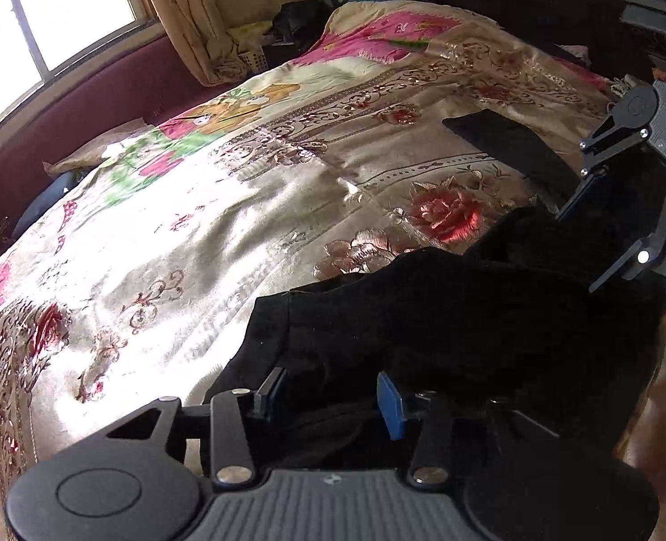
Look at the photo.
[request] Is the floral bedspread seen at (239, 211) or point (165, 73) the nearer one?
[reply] Should be the floral bedspread seen at (239, 211).
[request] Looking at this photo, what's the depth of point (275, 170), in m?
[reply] The depth is 0.473 meters.
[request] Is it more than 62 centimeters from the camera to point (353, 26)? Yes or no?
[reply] yes
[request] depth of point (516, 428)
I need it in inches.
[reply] Estimated at 2.8 inches.
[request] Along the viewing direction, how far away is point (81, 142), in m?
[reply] Maybe 1.265 meters.
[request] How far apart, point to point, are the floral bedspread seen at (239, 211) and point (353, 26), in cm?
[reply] About 105.1 centimeters apart.
